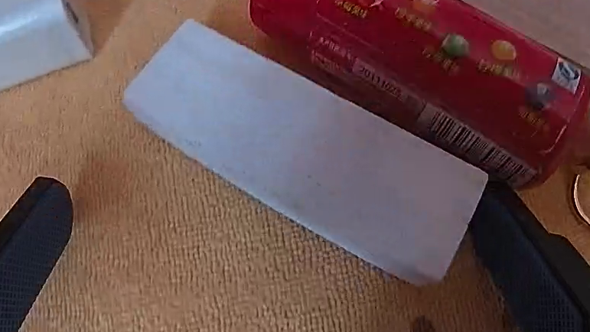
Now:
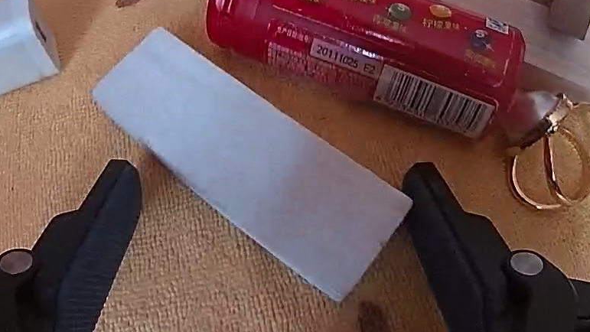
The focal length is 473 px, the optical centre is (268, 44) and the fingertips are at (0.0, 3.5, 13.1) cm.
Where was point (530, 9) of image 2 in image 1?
out of view
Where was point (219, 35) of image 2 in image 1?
[264, 25]
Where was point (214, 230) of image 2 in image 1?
[265, 243]
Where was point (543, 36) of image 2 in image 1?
out of view
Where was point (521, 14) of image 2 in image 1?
out of view
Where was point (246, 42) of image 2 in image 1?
[292, 36]
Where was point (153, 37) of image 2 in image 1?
[190, 31]
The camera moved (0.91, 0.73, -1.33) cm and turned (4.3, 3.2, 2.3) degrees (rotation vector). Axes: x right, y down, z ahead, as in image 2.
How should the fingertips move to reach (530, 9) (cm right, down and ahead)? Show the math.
Same point in image 1: out of view, so can't triangulate
Depth by eye ≈ 14.5 cm
Right of the camera ≈ 9.0 cm
Down from the camera ≈ -1.2 cm
Offset = (right, down, depth) - fingertips = (9.0, -1.2, 14.5) - (0.0, 3.5, 13.1) = (9.0, -4.7, 1.4) cm
Is that point where the fingertips would close? no
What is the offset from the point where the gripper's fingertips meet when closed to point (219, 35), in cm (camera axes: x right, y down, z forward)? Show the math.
Same point in image 1: (264, 25)
Lens distortion: small
With the camera's turn undone = (264, 25) rotated by (-4.3, -3.2, -2.3) degrees = (237, 61)
Shift in y = 61 - 35 = 26 px
Pixels from centre = 61 - 44 = 17 px
Depth = (focal length * move down - pixels from centre * move ahead) / shift = (473 * 0.73 - 17 * (-1.33)) / 26 = (345.29 - (-22.61)) / 26 = 367.9 / 26 = 14.1 cm
Right of the camera = (x - centre x) * depth / focal length = (219 - 268) * 14.1 / 473 = -1.5 cm
Down from the camera = (y - centre y) * depth / focal length = (35 - 44) * 14.1 / 473 = -0.3 cm
Offset = (right, down, depth) - fingertips = (-1.5, -0.3, 14.1) - (0.0, 3.5, 13.1) = (-1.5, -3.8, 1.0) cm
Is that point where the fingertips would close? no
